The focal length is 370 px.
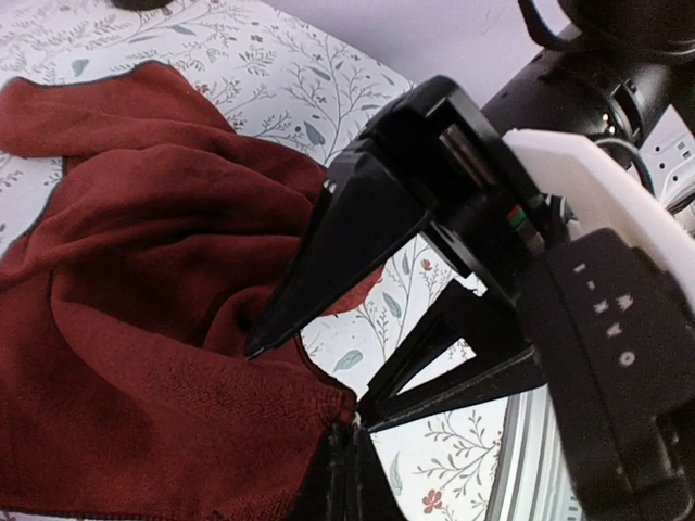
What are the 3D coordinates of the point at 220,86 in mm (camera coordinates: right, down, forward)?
(-121, -166, 325)

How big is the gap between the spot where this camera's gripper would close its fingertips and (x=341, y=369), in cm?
15.5

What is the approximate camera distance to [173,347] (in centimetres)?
14.8

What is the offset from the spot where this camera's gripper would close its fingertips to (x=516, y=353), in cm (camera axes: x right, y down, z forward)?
(5.6, -2.0, 1.6)

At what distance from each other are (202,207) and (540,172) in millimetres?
195

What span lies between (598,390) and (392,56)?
0.539 m

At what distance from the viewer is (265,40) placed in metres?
0.390

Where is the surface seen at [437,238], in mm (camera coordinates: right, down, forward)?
(36, -7, 141)

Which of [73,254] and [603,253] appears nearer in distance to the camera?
[603,253]

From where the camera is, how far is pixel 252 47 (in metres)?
0.374

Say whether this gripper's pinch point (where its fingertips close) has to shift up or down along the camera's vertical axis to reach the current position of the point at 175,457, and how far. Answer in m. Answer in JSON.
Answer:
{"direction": "down", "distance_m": 0.055}

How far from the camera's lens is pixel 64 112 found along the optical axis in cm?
22.0

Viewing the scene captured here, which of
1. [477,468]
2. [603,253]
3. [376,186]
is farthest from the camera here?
[477,468]

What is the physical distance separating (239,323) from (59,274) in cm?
11.9

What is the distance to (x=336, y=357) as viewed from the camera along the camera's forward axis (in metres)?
0.249

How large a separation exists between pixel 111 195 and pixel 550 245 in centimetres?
22.7

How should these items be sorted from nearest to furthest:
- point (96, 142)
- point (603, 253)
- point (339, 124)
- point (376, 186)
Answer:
1. point (603, 253)
2. point (376, 186)
3. point (96, 142)
4. point (339, 124)

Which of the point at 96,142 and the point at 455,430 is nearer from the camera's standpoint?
the point at 96,142

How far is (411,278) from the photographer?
30.9 cm

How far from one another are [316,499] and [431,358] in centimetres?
10.2

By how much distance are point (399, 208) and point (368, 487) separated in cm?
6.3

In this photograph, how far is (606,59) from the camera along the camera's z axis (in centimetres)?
9.2

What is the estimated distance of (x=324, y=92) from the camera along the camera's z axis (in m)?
0.382

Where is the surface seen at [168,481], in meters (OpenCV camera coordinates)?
(-0.095, 0.122, 0.159)

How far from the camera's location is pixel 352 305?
0.269 meters

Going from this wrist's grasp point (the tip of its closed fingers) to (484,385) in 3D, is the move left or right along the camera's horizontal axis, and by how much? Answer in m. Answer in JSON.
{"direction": "right", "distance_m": 0.048}
